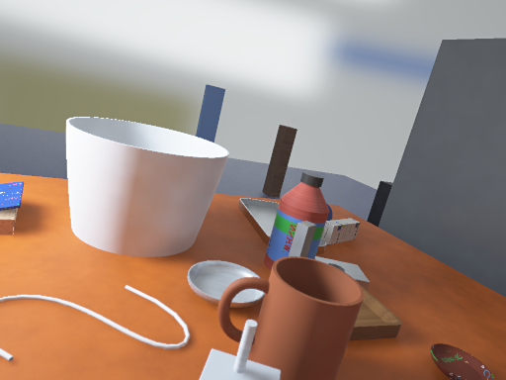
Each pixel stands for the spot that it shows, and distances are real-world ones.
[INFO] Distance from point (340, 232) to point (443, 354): 0.300 m
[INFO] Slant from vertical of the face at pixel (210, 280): 90°
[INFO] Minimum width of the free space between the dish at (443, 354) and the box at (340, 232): 0.277 m
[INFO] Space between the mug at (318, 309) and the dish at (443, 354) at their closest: 0.121 m
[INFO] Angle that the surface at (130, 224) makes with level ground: 81°
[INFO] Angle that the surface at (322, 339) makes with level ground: 90°
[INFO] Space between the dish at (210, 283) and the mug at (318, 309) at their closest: 0.040 m
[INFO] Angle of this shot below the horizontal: 14°
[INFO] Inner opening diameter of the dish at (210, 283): 0.088 m
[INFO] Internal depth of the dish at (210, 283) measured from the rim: 0.011 m
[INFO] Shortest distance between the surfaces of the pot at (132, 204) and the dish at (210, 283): 0.048 m
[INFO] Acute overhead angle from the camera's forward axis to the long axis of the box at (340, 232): 43°
